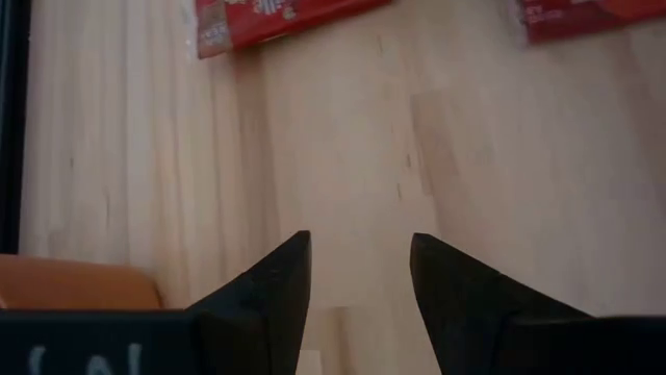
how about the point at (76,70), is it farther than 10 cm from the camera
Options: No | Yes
Yes
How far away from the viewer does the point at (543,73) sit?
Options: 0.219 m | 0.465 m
0.219 m
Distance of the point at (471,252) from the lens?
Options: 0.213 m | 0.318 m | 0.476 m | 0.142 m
0.213 m
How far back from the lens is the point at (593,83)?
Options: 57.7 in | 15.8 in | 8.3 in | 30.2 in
8.3 in
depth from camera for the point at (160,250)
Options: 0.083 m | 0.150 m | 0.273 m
0.273 m
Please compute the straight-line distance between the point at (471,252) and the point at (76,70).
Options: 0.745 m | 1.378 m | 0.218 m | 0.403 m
0.403 m
